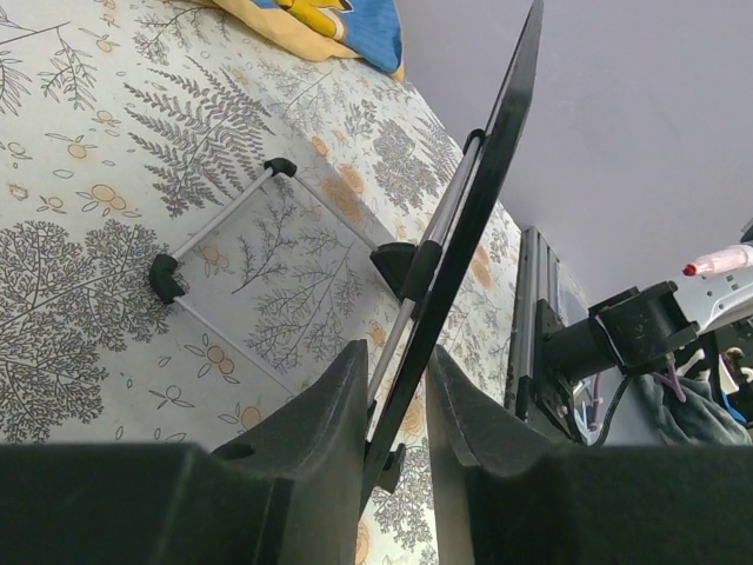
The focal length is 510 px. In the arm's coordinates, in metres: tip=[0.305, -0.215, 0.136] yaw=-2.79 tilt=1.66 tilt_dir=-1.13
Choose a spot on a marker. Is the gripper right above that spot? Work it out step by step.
Marker: at (747, 253)
Where the gripper would land: (180, 486)
Error right in the image: about 0.096 m
Error up in the image: about 0.053 m
Image right, in the arm's axes = (cos(yaw), sin(yaw)) = (cos(-2.79), sin(-2.79)) = (-0.939, -0.344)
Image up, in the arm's axes = (-sin(yaw), cos(yaw)) = (0.344, -0.939)
Move = error right * image right + error up * image up = 0.096 * (-0.939, -0.344) + 0.053 * (0.344, -0.939) = (-0.072, -0.083) m
Target = tip + move = (0.305, -0.215) + (-0.072, -0.083) = (0.233, -0.298) m
Distance to move = sqrt((-0.072)^2 + (-0.083)^2) = 0.110 m
Lined up (within 0.02 m)? 0.110 >= 0.02, so no
